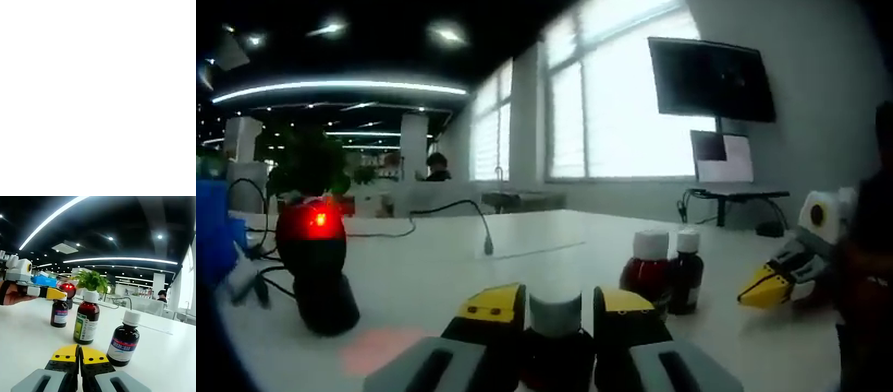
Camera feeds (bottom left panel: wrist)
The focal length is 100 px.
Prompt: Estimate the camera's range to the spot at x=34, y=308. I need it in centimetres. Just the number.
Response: 36.3

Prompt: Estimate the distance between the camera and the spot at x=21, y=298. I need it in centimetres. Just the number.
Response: 22.0

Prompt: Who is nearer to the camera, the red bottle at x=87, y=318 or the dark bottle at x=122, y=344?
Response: dark bottle

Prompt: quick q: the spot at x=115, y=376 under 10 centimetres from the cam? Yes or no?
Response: yes

